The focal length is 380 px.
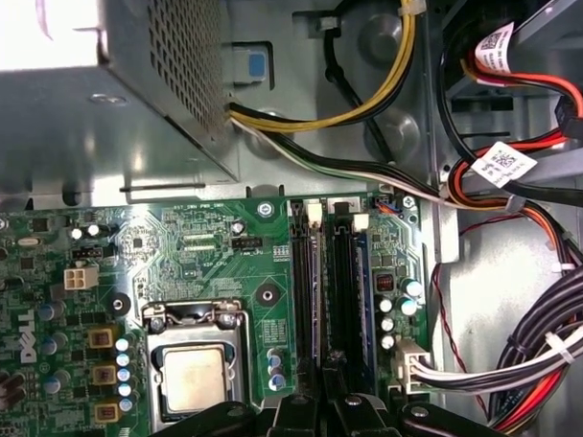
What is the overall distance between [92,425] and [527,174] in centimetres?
22.4

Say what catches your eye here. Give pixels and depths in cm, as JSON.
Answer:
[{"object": "silver CPU", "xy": [193, 379], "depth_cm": 18.4}, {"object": "green motherboard", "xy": [210, 248], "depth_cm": 19.1}]

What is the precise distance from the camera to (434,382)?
16.0 centimetres

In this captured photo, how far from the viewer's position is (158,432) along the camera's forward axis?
0.280ft

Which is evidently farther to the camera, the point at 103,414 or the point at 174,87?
the point at 103,414

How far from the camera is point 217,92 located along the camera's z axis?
0.473 ft

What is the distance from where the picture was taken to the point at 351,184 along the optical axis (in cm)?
19.9

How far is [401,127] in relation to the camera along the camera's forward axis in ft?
0.68

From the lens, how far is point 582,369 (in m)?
0.21

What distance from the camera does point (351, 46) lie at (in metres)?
0.20

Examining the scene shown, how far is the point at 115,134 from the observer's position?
8.7 centimetres

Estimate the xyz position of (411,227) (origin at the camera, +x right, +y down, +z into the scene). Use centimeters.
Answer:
(6.2, 0.5, 19.4)

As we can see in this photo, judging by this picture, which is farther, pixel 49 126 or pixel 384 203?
pixel 384 203

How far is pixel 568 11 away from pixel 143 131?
5.14 inches

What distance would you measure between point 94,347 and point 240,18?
0.602 feet

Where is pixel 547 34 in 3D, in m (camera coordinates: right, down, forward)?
(0.089, -0.064, 0.131)

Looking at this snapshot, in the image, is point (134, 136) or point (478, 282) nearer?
point (134, 136)

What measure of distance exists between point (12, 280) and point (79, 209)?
0.05 m
